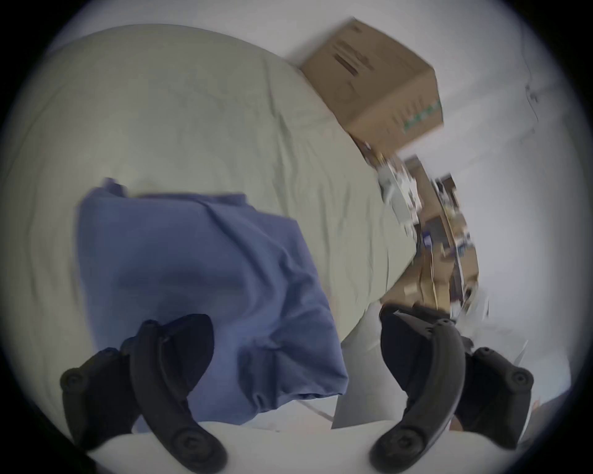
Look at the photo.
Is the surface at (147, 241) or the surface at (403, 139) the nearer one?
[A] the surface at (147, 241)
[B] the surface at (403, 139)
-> [A] the surface at (147, 241)
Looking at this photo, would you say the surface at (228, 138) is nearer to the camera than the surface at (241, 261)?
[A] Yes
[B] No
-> [B] No
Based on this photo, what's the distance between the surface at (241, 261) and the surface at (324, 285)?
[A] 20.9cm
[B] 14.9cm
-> [B] 14.9cm
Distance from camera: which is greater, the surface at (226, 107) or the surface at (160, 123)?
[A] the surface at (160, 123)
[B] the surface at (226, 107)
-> [B] the surface at (226, 107)
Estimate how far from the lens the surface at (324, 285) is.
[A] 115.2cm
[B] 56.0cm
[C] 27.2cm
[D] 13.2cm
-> [C] 27.2cm
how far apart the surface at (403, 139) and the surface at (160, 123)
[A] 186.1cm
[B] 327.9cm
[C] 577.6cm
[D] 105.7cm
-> [D] 105.7cm
